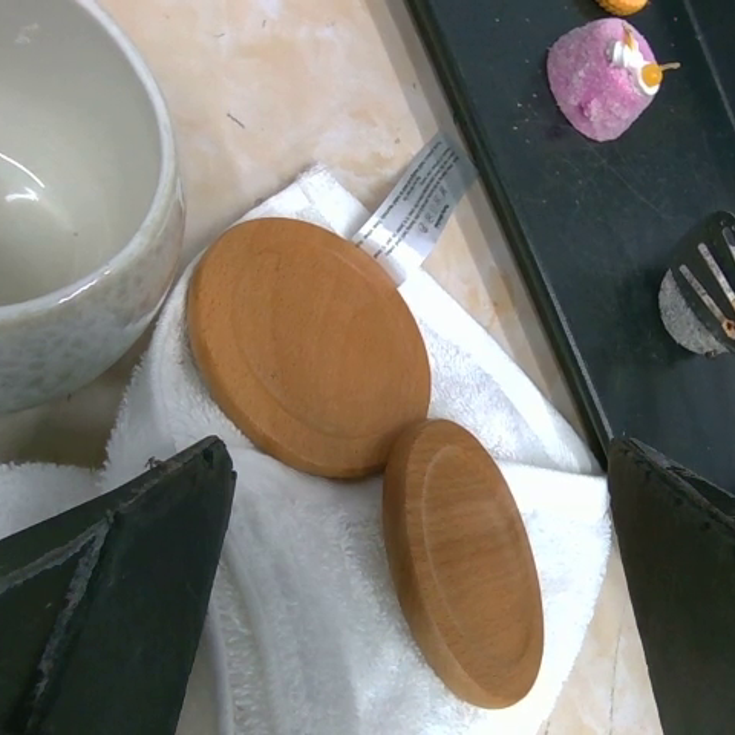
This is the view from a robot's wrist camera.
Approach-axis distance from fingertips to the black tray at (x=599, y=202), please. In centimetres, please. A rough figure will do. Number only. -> 19
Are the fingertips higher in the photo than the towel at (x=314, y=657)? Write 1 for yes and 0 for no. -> 1
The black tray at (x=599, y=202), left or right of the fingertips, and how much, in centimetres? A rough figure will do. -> right 9
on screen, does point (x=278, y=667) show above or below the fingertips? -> below
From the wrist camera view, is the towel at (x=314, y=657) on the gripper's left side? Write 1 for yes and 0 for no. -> 1
